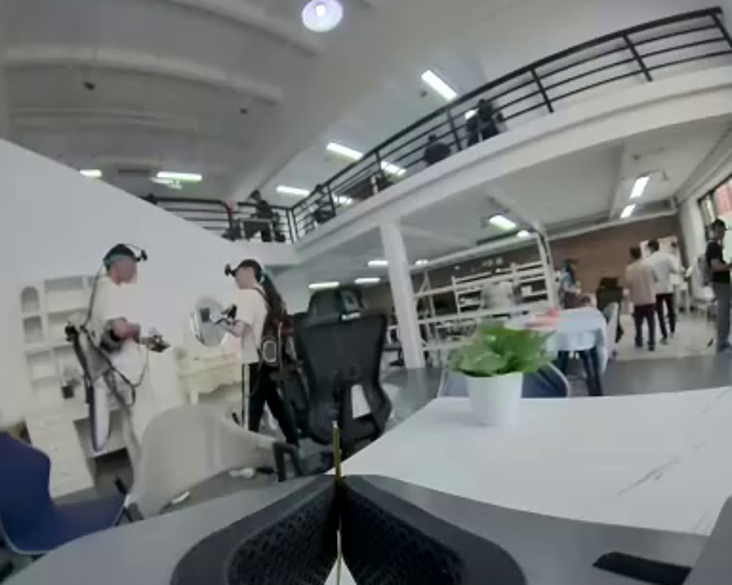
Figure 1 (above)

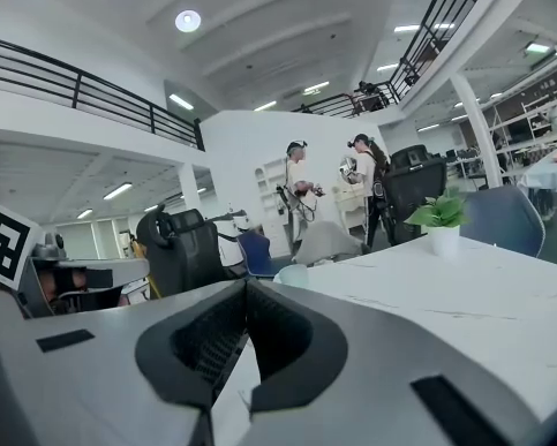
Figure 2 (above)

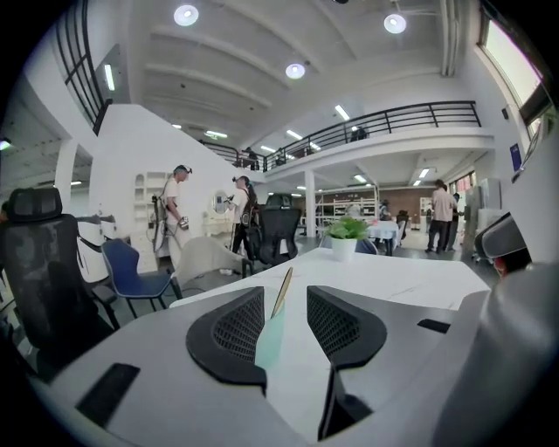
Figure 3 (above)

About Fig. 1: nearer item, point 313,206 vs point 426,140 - point 426,140
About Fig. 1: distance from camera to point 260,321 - 1.74m
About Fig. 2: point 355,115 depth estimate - 4.39m
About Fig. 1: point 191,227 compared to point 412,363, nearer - point 191,227
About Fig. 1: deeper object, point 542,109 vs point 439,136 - point 439,136
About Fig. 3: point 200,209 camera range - 2.62m
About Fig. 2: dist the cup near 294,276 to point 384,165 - 1.83m
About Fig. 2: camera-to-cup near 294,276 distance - 0.46m
